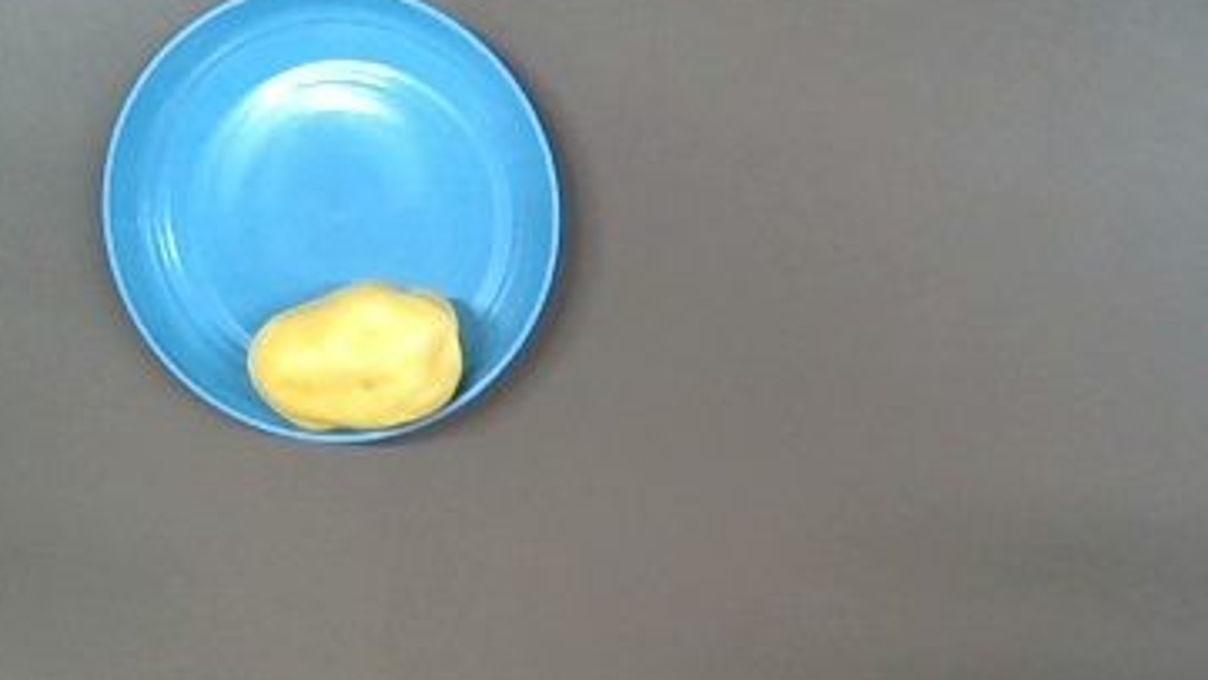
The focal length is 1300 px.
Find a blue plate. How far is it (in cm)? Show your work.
Position in the image: (326, 135)
Endpoints: (105, 211), (560, 211)
Size in pixels = 560 - 105 = 455 px
Actual size ~ 19.9 cm
Depth = focal length * actual size / size in pixels = 1300 * 19.9 / 455 = 56.9 cm
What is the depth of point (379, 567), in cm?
60.8
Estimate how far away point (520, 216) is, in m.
0.576
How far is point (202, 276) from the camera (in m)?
0.583
